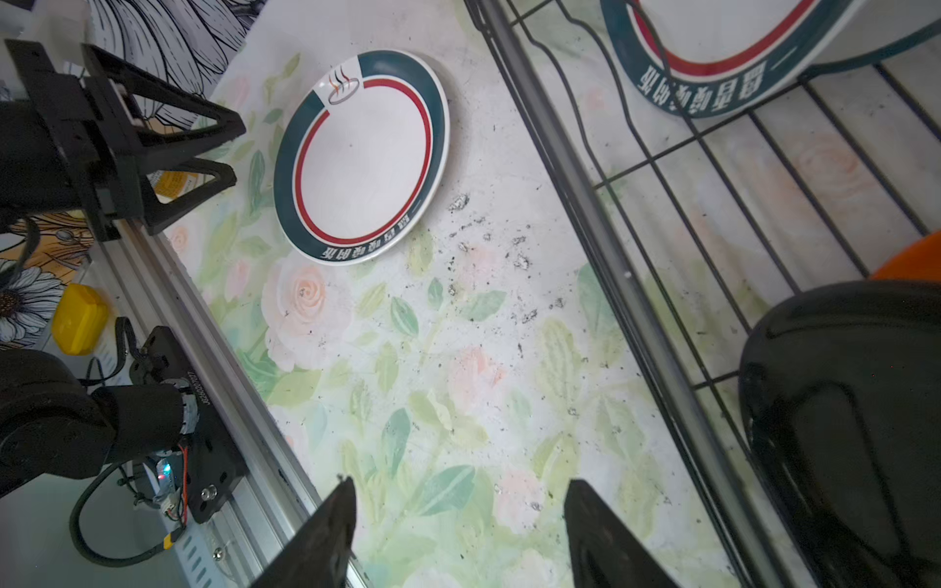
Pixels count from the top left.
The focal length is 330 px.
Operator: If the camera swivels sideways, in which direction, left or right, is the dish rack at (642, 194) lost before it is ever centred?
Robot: left
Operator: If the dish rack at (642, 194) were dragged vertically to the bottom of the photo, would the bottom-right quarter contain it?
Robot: yes
